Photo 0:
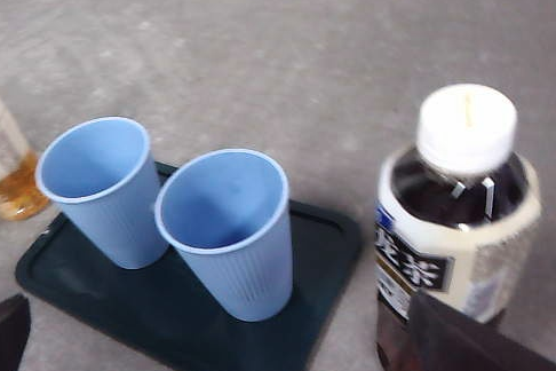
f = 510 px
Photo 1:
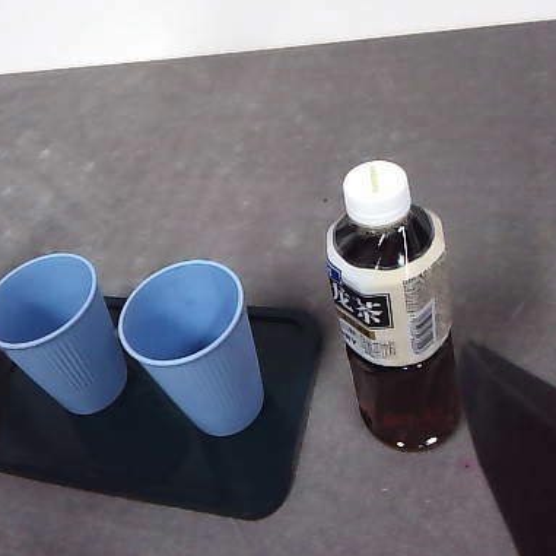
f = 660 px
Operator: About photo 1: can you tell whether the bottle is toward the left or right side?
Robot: right
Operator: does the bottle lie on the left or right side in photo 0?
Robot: right
